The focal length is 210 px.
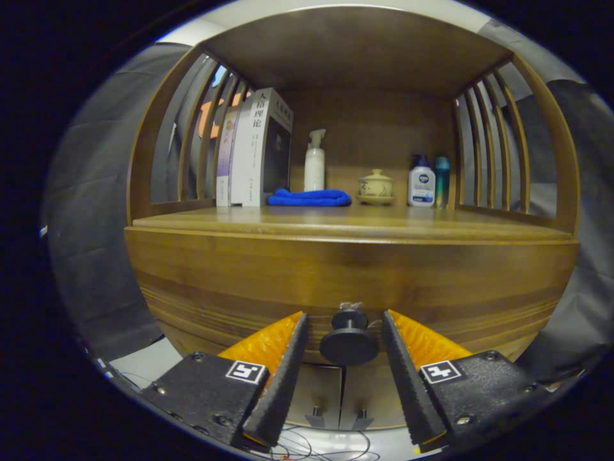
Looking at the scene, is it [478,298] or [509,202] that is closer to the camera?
[478,298]

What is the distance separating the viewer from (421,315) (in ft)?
0.419

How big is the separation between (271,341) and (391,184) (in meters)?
0.370

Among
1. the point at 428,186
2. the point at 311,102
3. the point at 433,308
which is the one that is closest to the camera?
the point at 433,308

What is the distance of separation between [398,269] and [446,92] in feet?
1.729

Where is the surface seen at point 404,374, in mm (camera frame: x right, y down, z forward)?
(39, 75, 62)

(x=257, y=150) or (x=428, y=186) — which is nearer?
(x=257, y=150)

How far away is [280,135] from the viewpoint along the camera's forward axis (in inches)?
14.92

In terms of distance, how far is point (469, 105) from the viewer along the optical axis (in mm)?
250

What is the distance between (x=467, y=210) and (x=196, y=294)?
0.487 meters

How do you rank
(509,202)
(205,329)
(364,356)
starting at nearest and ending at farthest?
(364,356) < (205,329) < (509,202)

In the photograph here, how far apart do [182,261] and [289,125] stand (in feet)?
1.332

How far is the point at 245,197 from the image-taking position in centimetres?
34.1

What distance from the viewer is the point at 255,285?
0.495 ft

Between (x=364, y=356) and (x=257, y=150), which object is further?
(x=257, y=150)

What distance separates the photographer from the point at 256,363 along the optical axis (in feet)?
0.255

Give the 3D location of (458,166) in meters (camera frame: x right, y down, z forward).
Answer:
(0.343, -0.178, 0.364)

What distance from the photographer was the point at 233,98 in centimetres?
32.7

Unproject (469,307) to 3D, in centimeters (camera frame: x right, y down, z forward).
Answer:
(12.9, 7.4, 11.9)

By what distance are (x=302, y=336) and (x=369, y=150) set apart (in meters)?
0.444

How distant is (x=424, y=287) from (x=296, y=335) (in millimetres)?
96

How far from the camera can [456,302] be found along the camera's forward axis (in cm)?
12.1

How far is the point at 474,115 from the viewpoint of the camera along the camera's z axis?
0.249 m
